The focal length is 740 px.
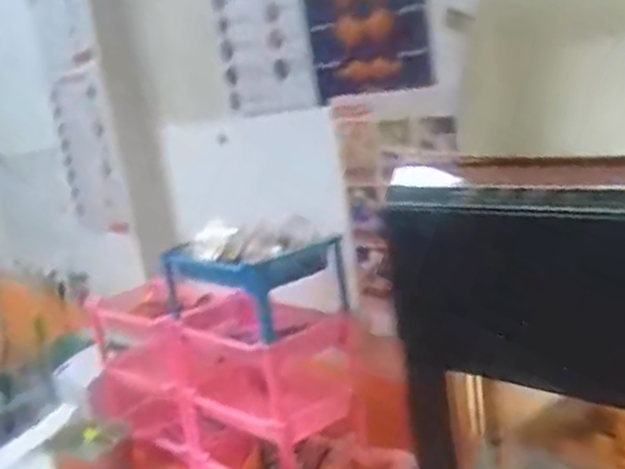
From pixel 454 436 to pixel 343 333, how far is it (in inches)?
31.17

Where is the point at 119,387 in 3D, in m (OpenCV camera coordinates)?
(-0.427, 0.339, 1.634)

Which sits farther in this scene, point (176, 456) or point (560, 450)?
point (176, 456)

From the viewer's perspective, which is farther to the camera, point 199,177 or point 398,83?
point 199,177

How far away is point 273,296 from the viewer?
3.806ft

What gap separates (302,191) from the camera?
2.00 m

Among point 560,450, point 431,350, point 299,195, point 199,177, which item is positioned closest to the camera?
point 431,350

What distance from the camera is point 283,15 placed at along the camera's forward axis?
1387mm

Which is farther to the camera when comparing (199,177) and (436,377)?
(199,177)

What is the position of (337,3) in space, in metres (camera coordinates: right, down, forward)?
(0.043, -0.401, 1.298)

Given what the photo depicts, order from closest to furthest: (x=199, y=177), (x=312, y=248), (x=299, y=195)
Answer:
(x=312, y=248) → (x=199, y=177) → (x=299, y=195)

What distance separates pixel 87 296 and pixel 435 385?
6.337 ft

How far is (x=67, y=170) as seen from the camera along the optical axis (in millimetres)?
2008

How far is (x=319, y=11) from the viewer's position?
1.32 metres

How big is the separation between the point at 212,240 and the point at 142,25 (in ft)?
2.17

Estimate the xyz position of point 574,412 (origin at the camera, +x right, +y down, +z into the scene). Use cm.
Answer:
(21.6, 14.6, 60.4)

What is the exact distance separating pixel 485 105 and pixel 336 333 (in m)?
0.74

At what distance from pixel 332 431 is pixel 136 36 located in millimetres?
1022

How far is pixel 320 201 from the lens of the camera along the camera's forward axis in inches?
80.95

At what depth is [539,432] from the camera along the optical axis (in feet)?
1.96

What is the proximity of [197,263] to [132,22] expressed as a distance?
67.9 cm

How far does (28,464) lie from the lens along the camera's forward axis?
5.007ft

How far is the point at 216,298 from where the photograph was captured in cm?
141.8
